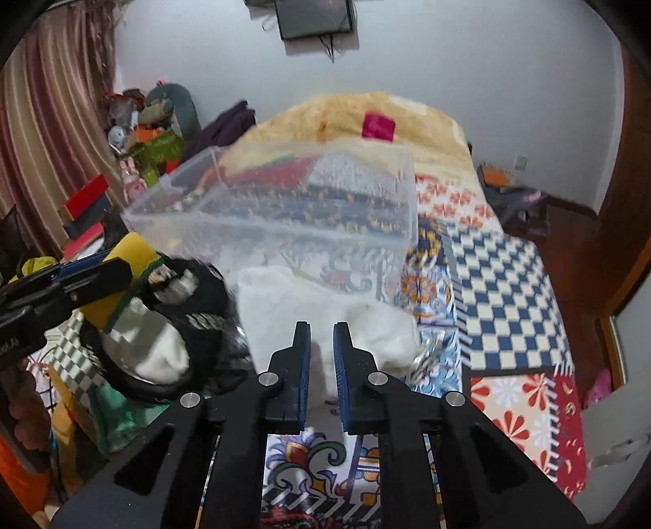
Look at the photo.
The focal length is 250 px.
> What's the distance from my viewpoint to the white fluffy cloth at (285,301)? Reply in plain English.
Measured from the camera, the white fluffy cloth at (285,301) is 14.0 centimeters away.
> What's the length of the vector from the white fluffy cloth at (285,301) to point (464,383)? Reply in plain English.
The actual distance between the white fluffy cloth at (285,301) and point (464,383) is close to 13.4 centimeters.
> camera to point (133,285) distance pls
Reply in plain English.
Point (133,285) lies at roughly 12.0 centimeters from the camera.
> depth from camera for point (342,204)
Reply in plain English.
Measured from the camera, point (342,204) is 29.6 centimeters away.
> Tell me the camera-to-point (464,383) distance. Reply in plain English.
From where the picture was taken, point (464,383) is about 13.9 centimeters away.
